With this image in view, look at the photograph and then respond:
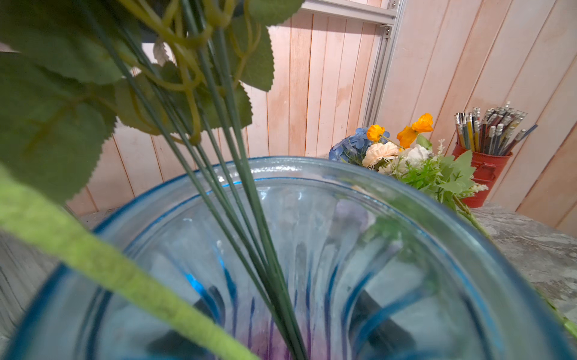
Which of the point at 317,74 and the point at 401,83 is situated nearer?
the point at 317,74

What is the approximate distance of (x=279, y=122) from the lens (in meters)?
0.570

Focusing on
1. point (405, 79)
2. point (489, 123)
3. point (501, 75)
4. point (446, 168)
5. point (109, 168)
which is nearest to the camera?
point (446, 168)

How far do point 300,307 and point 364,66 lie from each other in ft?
2.353

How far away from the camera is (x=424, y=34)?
546 mm

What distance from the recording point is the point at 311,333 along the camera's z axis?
0.100 metres

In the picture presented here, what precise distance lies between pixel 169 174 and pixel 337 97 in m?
0.519

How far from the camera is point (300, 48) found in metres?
0.518

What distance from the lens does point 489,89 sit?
18.43 inches

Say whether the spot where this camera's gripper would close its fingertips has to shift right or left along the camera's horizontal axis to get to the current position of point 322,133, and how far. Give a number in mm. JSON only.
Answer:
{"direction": "right", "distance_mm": 125}

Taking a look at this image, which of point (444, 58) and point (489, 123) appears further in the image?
point (444, 58)

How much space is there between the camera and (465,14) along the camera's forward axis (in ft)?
1.546

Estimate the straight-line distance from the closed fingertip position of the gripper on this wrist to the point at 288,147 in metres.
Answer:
0.542

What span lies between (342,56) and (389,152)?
33.3 centimetres

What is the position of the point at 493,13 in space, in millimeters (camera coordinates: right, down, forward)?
(453, -346, 437)

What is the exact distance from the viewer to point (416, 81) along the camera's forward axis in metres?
0.588

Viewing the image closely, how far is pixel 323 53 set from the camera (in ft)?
1.815

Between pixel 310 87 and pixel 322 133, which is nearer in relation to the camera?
pixel 310 87

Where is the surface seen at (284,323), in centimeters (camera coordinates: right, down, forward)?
(0.0, 4.6, 7.2)

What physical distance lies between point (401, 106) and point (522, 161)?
312 millimetres

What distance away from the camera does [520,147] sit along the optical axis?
1.414 ft

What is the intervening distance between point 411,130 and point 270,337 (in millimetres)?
457

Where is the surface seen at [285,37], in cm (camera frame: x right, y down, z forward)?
(0.5, -33.5, 49.0)

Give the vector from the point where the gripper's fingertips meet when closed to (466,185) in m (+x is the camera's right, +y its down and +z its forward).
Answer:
(0.270, -0.049, 0.204)

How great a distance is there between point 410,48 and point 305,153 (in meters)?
0.408

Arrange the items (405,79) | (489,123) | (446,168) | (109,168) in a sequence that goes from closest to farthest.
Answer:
(446,168), (489,123), (109,168), (405,79)
